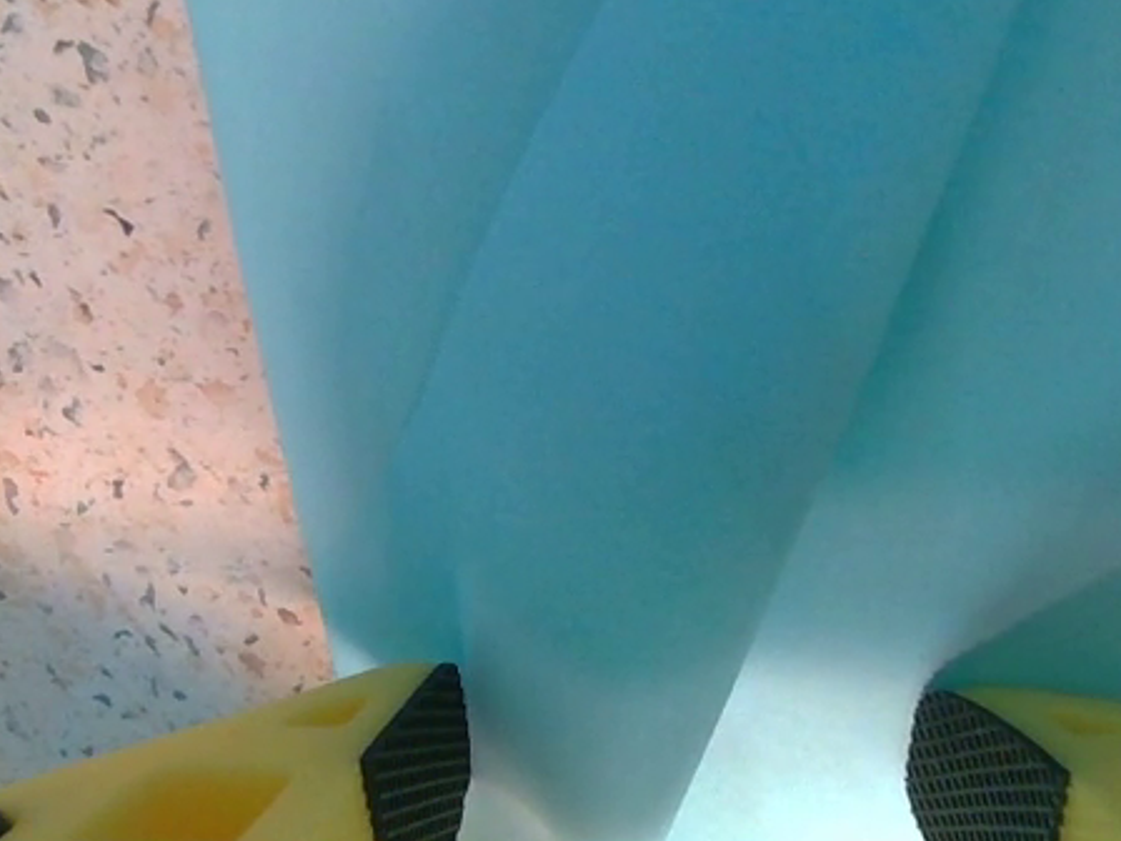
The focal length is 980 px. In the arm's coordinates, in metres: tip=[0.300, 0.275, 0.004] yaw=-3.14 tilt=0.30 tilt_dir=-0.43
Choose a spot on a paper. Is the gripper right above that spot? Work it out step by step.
Paper: at (629, 336)
Spot straight below the gripper: (716, 698)
Error right in the picture ~ -0.007 m
Error up in the picture ~ 0.037 m
Picture right, in the arm's axes = (cos(yaw), sin(yaw)) = (cos(-3.14), sin(-3.14)) = (-1.000, -0.002)
Picture up, in the arm's axes = (-sin(yaw), cos(yaw)) = (0.002, -1.000)
Move = error right * picture right + error up * picture up = -0.007 * (-1.000, -0.002) + 0.037 * (0.002, -1.000) = (0.007, -0.037) m
New position = tip + move = (0.300, 0.275) + (0.007, -0.037) = (0.307, 0.238) m
Distance to move = sqrt(0.007**2 + (-0.037)**2) = 0.038 m
Lined up (within 0.02 m)? 0.038 >= 0.02, so no
